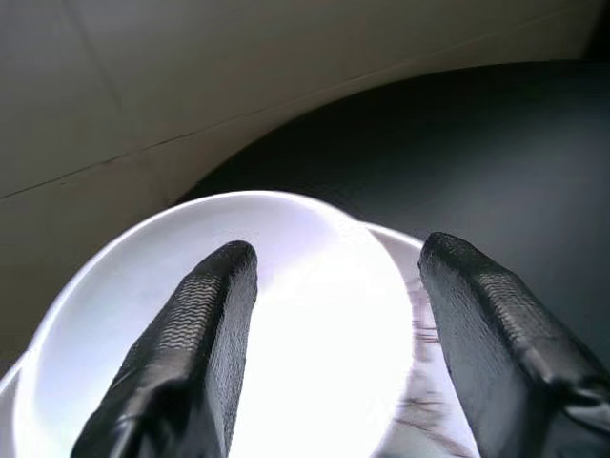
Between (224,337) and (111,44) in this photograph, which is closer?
(224,337)

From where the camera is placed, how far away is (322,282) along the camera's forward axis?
0.539 ft

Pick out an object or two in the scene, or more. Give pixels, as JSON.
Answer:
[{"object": "bowl", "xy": [287, 325]}]

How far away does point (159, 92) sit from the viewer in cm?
30.4

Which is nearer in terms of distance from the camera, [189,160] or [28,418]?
[28,418]

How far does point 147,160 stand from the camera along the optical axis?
33.8 centimetres

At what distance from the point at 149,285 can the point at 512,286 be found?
148 mm

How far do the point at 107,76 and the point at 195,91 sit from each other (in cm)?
6.6

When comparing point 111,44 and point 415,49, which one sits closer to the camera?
point 111,44

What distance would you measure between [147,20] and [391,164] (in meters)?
0.21

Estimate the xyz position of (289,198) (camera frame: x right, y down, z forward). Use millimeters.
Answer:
(-7, -11, 162)

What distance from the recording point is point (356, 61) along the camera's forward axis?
367mm

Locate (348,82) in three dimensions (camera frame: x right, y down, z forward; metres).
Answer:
(0.042, -0.139, 0.379)

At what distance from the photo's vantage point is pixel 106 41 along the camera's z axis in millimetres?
265

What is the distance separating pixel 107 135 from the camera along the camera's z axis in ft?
1.01

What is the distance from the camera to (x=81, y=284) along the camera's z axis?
6.28 inches

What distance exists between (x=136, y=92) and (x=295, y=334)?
0.23 m

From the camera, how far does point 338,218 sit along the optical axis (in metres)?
0.16
